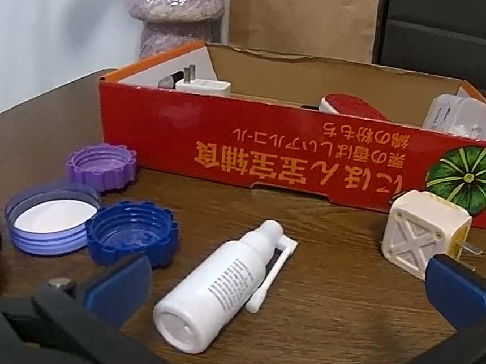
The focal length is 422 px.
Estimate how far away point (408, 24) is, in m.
0.466
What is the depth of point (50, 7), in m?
0.651
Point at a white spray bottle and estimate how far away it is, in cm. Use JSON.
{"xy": [221, 287], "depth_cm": 17.8}
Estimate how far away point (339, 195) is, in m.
0.305
